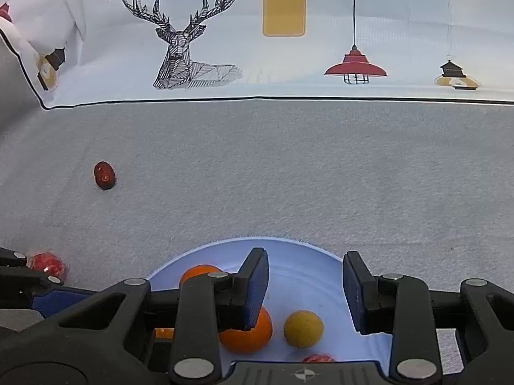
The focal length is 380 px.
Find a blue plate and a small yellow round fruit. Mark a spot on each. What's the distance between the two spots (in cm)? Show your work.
Blue plate: at (305, 274), depth ~ 26.7 cm
Small yellow round fruit: at (302, 327), depth ~ 22.8 cm
Gap in the image plane ~ 2.5 cm
Depth gap = 26.7 - 22.8 = 3.9 cm
Distance = sqrt(gap in the image plane**2 + depth gap**2) = sqrt(2.5**2 + 3.9**2) = 4.6 cm
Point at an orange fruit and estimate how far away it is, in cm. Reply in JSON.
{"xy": [252, 340], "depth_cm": 22.0}
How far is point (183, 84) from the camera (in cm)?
47.7
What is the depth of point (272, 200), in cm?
33.5
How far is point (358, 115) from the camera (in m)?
0.421
